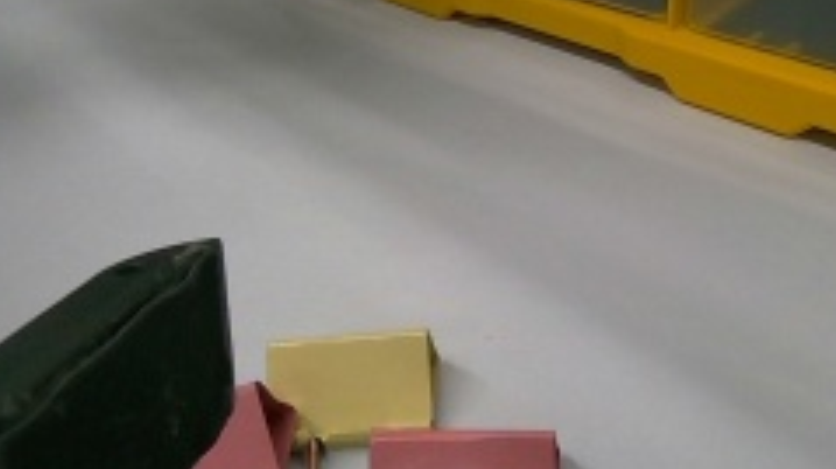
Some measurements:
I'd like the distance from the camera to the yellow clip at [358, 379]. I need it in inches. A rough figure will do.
Roughly 7 in from the viewpoint.
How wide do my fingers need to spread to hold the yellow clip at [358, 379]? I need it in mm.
About 26 mm.
